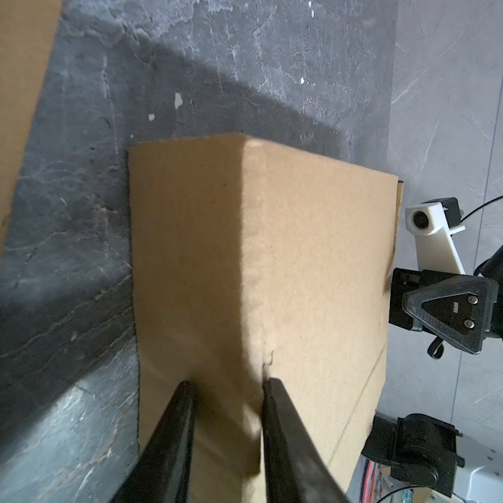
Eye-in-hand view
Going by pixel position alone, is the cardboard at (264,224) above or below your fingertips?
Above.

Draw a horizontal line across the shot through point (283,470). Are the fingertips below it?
No.

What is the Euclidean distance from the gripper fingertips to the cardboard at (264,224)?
5.7 centimetres.

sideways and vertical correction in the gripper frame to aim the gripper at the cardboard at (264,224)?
1.1 centimetres right, 5.5 centimetres up.

